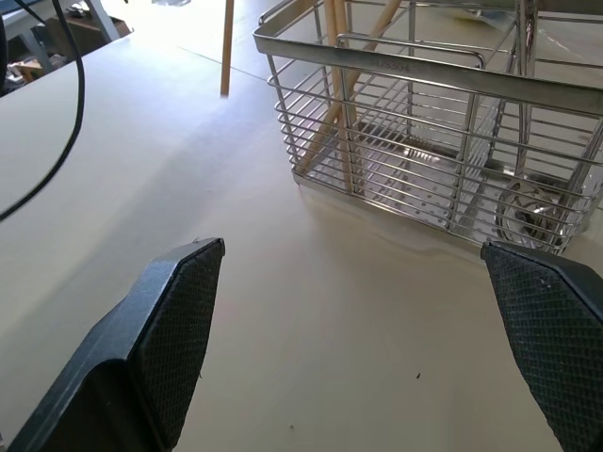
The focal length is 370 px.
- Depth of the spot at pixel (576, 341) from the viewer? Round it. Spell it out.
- six centimetres
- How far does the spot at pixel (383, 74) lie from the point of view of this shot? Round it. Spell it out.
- eighteen centimetres
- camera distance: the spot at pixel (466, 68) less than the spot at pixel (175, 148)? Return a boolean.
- true
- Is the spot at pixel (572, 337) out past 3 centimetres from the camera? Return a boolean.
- true
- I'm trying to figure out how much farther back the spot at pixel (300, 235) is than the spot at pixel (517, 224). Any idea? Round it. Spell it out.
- six centimetres
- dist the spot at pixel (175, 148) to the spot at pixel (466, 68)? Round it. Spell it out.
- thirty-three centimetres
